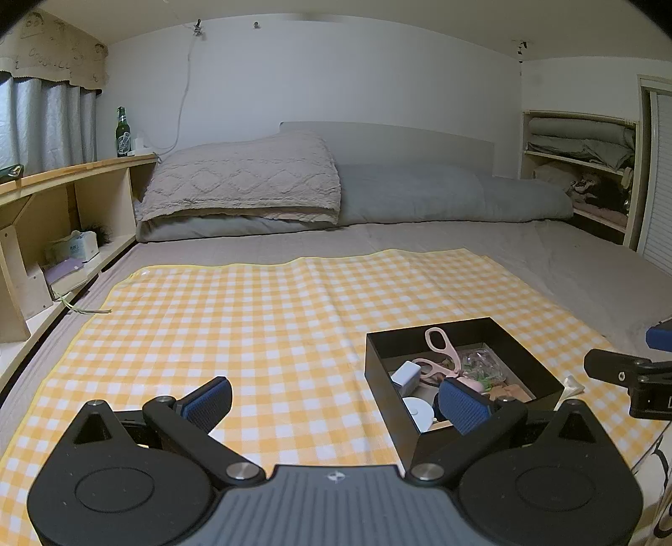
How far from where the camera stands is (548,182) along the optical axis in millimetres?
1407

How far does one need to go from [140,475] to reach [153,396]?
1.205ft

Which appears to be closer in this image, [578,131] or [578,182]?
[578,131]

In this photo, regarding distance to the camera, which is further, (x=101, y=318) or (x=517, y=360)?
(x=101, y=318)

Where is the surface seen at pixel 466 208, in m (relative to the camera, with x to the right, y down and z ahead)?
(0.559, -0.422, 1.206)

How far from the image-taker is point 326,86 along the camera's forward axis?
1.149 metres

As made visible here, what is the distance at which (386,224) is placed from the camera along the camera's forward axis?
3.765ft

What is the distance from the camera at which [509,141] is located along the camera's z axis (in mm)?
1441

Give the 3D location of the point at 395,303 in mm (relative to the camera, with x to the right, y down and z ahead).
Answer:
(118, -8, 614)

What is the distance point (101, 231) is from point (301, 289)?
0.845m

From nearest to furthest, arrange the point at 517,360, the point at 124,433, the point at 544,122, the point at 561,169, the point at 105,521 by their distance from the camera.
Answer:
the point at 105,521, the point at 124,433, the point at 517,360, the point at 544,122, the point at 561,169

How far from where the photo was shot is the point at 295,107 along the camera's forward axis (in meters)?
1.170

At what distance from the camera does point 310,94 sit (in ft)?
3.783

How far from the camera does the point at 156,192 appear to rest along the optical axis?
873mm

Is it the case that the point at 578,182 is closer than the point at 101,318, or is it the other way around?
the point at 101,318

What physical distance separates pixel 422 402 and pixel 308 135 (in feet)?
3.709

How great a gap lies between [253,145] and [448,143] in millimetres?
984

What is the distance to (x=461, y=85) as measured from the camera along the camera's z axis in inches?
48.92

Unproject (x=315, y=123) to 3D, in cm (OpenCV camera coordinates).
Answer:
(-8.6, -81.2, 121.5)

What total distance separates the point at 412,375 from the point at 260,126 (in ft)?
4.125

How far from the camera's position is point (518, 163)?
152.0 centimetres

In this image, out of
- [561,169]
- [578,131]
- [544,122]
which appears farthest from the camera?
[561,169]

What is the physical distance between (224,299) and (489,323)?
500mm
